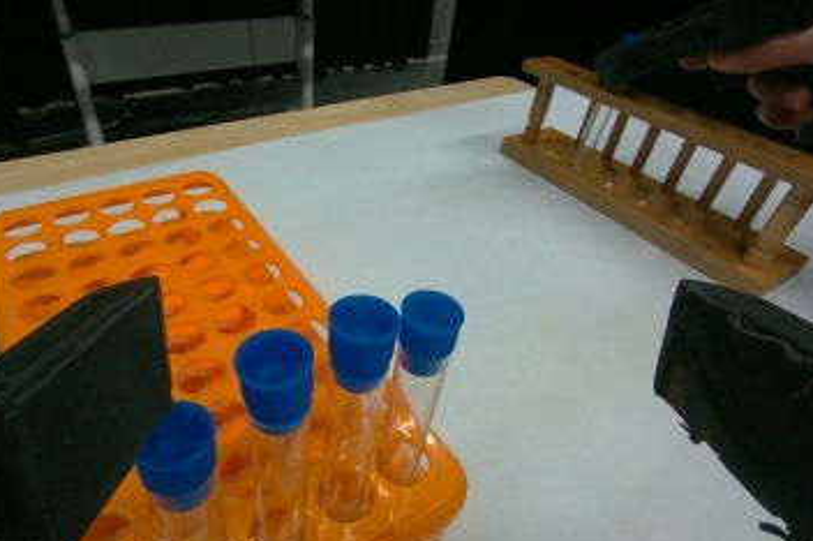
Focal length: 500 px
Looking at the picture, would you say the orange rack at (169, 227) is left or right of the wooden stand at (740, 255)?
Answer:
Left.
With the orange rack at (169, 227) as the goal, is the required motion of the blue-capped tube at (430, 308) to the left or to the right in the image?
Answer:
Left.
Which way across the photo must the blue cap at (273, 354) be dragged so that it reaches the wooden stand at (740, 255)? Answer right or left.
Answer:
Right.
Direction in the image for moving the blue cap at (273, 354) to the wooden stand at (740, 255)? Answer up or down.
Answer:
Up.
